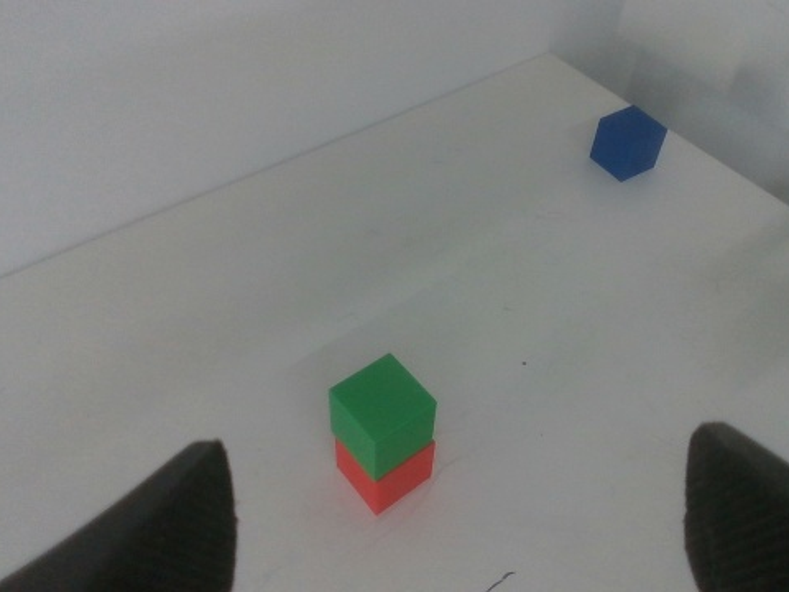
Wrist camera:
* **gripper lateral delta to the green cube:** left: 4.1 cm
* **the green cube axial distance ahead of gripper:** 31.4 cm
